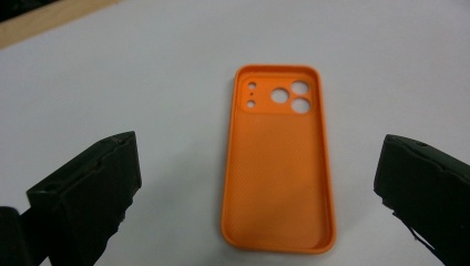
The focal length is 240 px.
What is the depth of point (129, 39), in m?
0.268
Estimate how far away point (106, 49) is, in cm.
26.2
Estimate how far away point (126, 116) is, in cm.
21.6
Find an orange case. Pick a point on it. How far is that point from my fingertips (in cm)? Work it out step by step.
Where the fingertips would meet: pixel (255, 149), depth: about 11.4 cm
Orange case: pixel (278, 213), depth: about 16.9 cm
Forward = object depth - fingertip depth = 16.9 - 11.4 = 5.5 cm
Right of the fingertips: about 2.1 cm
Down from the fingertips: about 4.9 cm
Distance = sqrt(forward^2 + right^2 + down^2) = sqrt(5.5^2 + 2.1^2 + 4.9^2) = 7.7 cm
